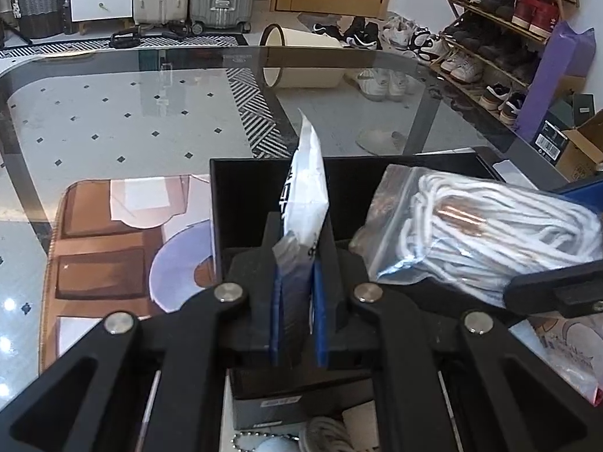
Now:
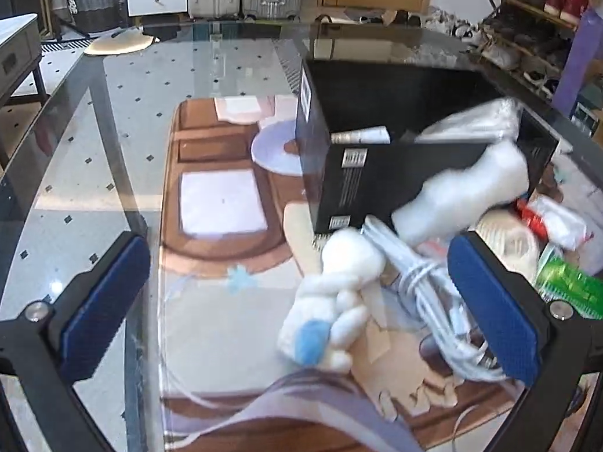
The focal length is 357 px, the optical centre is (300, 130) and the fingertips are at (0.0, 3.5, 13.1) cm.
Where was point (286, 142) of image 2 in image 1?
[198, 263]
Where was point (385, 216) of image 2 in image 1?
[332, 411]
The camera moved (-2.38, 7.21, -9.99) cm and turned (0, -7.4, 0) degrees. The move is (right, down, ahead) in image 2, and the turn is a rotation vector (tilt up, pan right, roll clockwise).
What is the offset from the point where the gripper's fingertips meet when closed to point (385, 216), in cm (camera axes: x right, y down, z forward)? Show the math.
Match in image 1: (332, 411)
Lens distortion: too large to triangulate
Depth ≈ 22.1 cm
Right of the camera ≈ 5.5 cm
Down from the camera ≈ 5.5 cm
From the fingertips = (right, down, depth) - fingertips = (5.5, 5.5, 22.1) - (0.0, 3.5, 13.1) = (5.5, 2.0, 9.0) cm
Between the fingers? no
